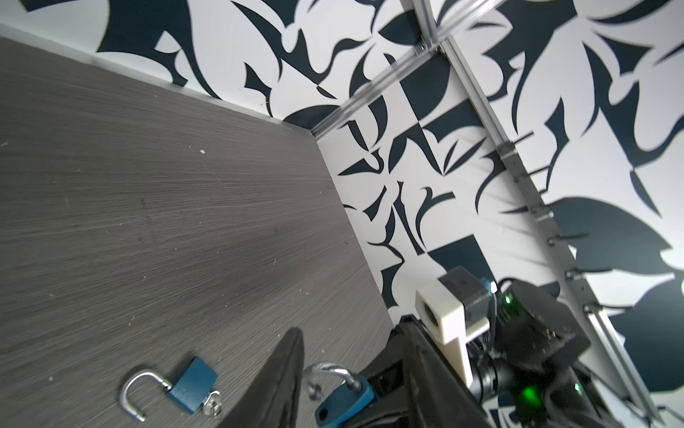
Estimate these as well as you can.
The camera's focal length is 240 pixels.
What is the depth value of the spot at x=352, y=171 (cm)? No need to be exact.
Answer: 79
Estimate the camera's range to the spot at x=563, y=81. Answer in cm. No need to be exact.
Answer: 54
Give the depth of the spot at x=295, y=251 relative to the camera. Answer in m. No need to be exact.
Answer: 0.49
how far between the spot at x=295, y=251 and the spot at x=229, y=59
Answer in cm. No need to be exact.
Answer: 36
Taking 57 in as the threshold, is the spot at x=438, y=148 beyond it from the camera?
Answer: no
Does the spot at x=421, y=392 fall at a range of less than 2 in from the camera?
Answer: no
